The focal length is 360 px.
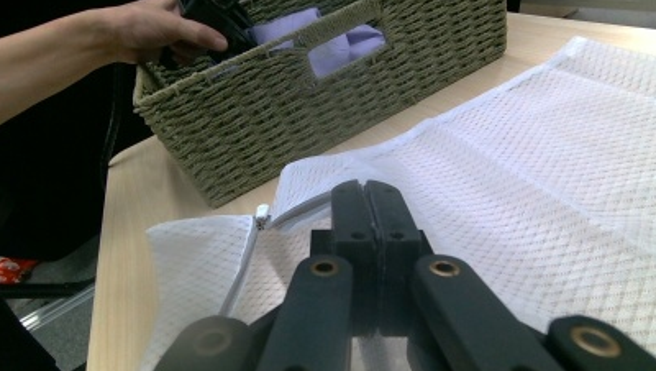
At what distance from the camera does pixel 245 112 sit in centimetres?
32.4

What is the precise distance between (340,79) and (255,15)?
0.835 ft

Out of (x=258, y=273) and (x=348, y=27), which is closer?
(x=258, y=273)

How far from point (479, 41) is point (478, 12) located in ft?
0.104

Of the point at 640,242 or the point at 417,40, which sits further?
the point at 417,40

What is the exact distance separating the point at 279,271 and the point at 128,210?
0.790 ft

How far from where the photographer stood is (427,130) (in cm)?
34.4

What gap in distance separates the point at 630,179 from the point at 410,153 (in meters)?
0.157

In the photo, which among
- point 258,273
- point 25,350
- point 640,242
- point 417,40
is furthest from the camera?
point 25,350

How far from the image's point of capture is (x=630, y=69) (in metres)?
0.317

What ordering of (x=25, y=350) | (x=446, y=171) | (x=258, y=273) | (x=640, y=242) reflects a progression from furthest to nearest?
(x=25, y=350), (x=446, y=171), (x=258, y=273), (x=640, y=242)

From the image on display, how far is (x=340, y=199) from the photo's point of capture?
10.9 cm

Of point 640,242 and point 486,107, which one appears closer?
point 640,242

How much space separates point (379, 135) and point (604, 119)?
0.189 meters

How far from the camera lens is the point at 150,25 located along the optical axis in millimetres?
358

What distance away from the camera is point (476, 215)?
0.825 feet

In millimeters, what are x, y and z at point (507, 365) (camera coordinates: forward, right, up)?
(47, 24, -24)

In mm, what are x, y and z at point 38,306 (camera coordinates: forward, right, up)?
(1376, -1128, -470)

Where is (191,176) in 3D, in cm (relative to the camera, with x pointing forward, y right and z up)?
(33.1, -12.7, 0.8)

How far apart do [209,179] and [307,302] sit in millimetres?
300

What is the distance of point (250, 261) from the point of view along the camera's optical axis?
266mm

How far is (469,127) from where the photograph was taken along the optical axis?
1.072 feet

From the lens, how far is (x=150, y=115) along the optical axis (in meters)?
0.294
